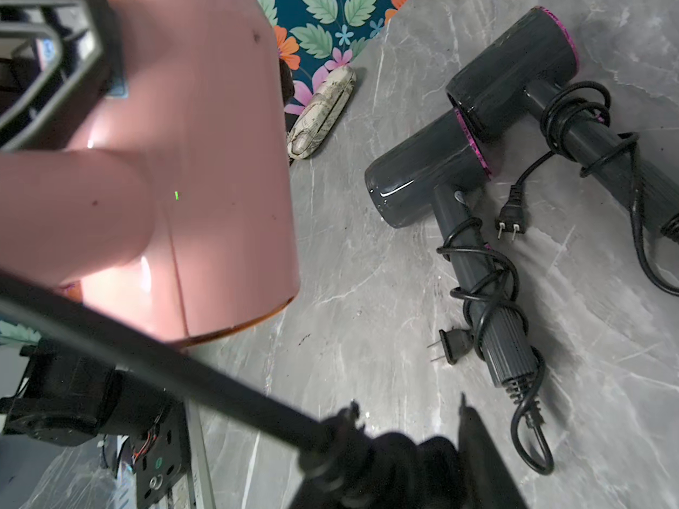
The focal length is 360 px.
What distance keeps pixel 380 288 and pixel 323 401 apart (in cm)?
11.5

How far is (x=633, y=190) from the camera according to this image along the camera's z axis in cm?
22.6

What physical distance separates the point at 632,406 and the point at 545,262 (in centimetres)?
11.0

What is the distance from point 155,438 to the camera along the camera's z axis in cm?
49.0

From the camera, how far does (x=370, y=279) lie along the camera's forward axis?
0.395 m

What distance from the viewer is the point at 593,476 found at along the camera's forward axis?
0.715 feet

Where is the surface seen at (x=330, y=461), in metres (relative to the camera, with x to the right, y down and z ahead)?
(-0.001, 0.035, 0.070)

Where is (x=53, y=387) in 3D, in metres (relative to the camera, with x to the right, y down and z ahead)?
(-0.278, 0.120, 0.424)

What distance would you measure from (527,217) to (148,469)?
491 millimetres

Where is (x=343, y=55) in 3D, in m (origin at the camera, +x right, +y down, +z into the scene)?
(0.011, -0.346, 0.652)

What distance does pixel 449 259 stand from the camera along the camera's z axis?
0.981ft

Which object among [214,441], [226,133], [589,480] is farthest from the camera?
[214,441]

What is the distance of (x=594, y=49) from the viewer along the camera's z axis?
32.7cm

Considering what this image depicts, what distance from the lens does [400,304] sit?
35.8 centimetres

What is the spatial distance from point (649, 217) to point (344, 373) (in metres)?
0.285

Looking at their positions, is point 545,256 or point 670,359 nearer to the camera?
point 670,359

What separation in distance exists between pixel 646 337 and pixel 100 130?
309 mm

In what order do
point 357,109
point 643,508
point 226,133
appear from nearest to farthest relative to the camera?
point 226,133, point 643,508, point 357,109

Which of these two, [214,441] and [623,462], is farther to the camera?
[214,441]

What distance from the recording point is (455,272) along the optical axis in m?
0.289

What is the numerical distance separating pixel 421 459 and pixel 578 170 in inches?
12.15

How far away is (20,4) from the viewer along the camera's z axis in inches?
4.08

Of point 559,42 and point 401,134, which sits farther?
point 401,134
